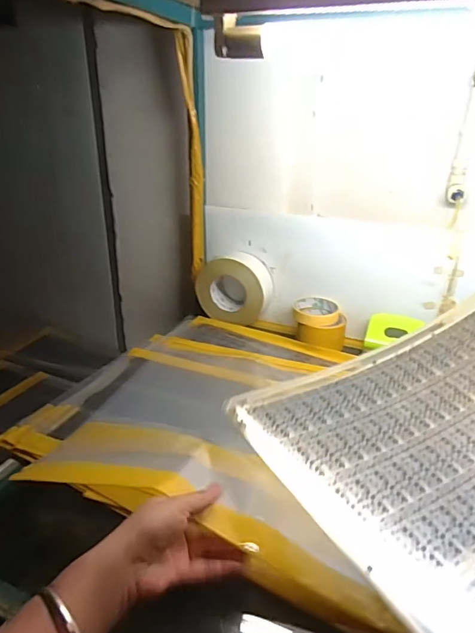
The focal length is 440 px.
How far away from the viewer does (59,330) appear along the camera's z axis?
1.34 meters

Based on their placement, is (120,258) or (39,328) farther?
(39,328)

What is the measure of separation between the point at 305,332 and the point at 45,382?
0.64m

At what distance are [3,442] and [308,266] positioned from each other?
586mm

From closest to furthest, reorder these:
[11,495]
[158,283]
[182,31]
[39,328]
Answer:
[11,495]
[182,31]
[158,283]
[39,328]

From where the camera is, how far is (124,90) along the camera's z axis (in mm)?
924

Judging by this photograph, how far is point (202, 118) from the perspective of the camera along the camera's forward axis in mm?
795

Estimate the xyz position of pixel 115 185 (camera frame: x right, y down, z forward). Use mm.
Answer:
(-285, -305, 1028)

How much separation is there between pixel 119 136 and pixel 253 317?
510 millimetres

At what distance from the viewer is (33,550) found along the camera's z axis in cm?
59.6

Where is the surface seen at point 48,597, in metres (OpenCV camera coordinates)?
(-0.130, 0.193, 0.302)

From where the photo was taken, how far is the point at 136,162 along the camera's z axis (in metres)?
0.98

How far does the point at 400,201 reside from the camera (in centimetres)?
92.6

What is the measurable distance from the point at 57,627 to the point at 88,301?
1.15 m

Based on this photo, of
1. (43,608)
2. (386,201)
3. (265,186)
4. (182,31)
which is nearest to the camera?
(43,608)

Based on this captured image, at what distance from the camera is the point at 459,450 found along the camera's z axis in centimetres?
32.0

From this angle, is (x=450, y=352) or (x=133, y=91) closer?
(x=450, y=352)

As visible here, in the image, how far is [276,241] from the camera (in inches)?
33.52

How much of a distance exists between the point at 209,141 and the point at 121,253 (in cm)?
39.2

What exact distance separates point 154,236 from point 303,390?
763 millimetres

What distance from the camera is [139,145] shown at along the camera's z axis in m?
0.96

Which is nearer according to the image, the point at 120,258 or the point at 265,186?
the point at 265,186

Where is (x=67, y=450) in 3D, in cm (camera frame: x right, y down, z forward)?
(-21.2, 16.8, 55.0)
